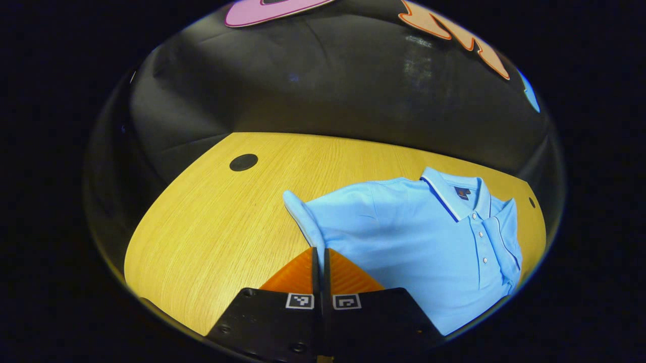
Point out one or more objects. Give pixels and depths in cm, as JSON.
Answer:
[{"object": "wooden table", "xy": [211, 222], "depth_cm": 15.2}, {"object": "light blue polo shirt", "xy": [414, 237], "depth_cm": 14.8}, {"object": "sleeve", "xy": [300, 214], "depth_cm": 15.9}]

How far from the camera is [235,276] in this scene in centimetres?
11.0

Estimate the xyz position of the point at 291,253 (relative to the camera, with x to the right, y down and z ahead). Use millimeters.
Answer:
(-28, 72, 133)

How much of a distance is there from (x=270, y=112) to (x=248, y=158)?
4.40 inches

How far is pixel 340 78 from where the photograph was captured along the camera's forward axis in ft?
0.68

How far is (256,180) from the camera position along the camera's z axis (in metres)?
0.21

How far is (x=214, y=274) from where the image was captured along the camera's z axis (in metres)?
0.10

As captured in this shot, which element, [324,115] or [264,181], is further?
[324,115]

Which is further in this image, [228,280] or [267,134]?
[267,134]

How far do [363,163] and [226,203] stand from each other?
0.21 meters

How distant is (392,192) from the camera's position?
192mm

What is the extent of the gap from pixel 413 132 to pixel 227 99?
380 mm

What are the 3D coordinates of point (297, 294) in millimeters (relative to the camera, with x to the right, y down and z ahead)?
(-13, 67, 66)

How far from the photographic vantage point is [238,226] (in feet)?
0.50

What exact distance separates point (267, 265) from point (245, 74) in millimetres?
333

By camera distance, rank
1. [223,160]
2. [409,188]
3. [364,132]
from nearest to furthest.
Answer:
1. [409,188]
2. [223,160]
3. [364,132]

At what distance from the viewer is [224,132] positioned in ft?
1.04

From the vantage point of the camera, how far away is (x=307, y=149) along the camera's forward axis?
26.8 centimetres
